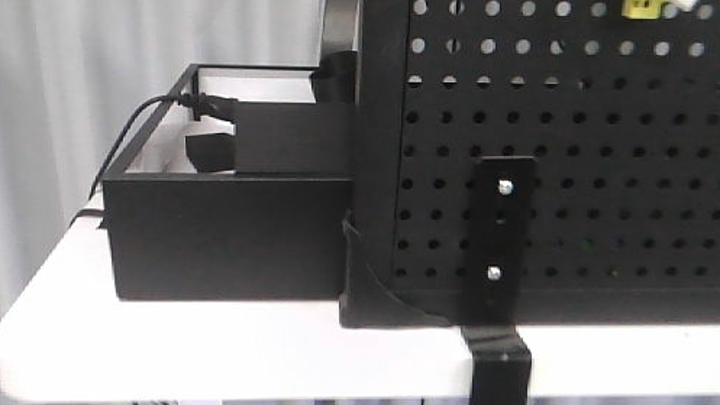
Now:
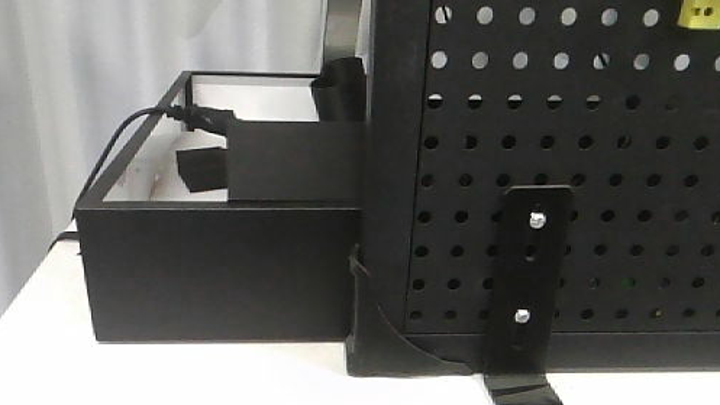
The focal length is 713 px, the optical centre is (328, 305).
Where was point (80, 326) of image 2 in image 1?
[104, 288]
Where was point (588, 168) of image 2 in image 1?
[549, 141]
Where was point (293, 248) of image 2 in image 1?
[292, 215]
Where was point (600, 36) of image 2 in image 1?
[556, 25]
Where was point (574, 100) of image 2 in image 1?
[535, 81]
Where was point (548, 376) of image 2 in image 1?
[517, 328]
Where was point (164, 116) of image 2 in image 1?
[175, 103]
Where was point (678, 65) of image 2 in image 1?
[624, 50]
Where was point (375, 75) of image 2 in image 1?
[363, 60]
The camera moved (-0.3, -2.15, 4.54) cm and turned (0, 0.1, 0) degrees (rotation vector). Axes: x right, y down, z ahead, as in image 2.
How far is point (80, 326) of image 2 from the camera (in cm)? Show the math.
In image 1: (104, 288)
Lens distortion: small
With the camera's turn undone = (104, 288) rotated by (0, -0.1, 0) degrees = (103, 288)
Parallax in y = 288 - 326 = -38 px
Pixels from centre = 288 - 305 = -17 px
Depth = (focal length · move down - pixels from centre · move ahead) / parallax = (713 · (-2.15) - (-17) · 4.54) / (-38) = (-1532.95 - (-77.18)) / (-38) = -1455.77 / (-38) = 38.3 cm
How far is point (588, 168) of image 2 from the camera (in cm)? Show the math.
In image 1: (549, 141)
Lens distortion: small
With the camera's turn undone = (549, 141) rotated by (0, -0.1, 0) degrees = (548, 141)
Parallax in x = 548 - 588 = -40 px
Pixels from centre = 548 - 328 = 220 px
Depth = (focal length · move right - pixels from centre · move ahead) / parallax = (713 · (-0.3) - 220 · 4.54) / (-40) = (-213.9 - 998.8) / (-40) = -1212.7 / (-40) = 30.3 cm
